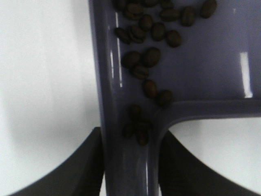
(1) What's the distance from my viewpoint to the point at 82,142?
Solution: 0.130 meters
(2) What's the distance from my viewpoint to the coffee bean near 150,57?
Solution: 0.107 meters
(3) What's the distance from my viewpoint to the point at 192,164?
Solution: 0.079 meters
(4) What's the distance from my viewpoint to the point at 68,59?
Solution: 0.118 meters
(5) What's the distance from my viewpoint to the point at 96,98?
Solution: 0.123 meters
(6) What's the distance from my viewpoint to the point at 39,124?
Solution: 0.127 meters
